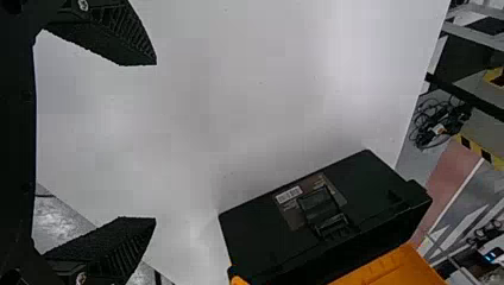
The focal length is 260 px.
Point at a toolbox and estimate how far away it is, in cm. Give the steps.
Location: (268, 234)
Endpoints: (233, 266), (417, 184)
Span in pixels = √((417 - 233)² + (266 - 184)²) = 201 px
Real span ≈ 33.2 cm
Depth = focal length × real span / span in pixels = 260 × 33.2 / 201 = 42.9 cm
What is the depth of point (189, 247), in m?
0.511
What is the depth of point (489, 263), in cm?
584.5
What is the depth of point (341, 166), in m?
0.496
